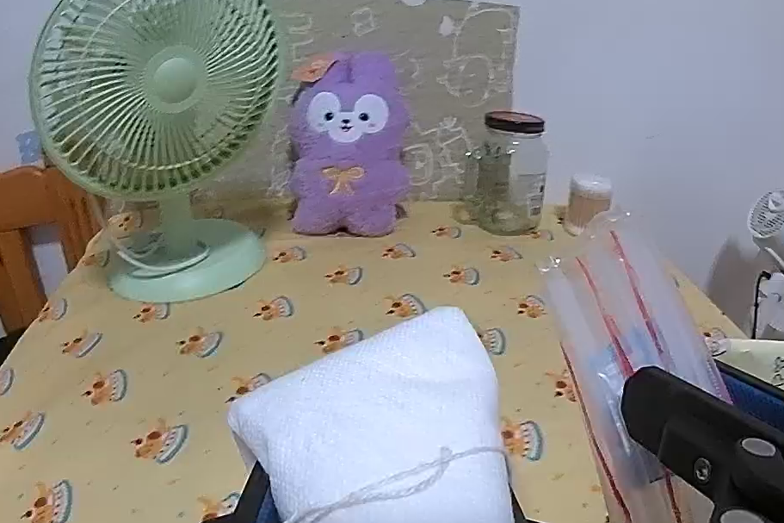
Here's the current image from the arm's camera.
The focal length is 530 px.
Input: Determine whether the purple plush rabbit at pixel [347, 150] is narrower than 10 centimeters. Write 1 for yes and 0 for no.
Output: 0
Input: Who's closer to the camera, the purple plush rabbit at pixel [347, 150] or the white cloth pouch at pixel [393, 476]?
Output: The white cloth pouch is nearer the lens.
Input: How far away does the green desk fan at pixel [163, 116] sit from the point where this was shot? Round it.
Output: Close to 35 centimeters.
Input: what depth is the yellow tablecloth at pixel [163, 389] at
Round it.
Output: Roughly 37 centimeters.
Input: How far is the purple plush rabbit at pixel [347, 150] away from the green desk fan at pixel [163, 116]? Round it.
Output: Roughly 25 centimeters in a straight line.
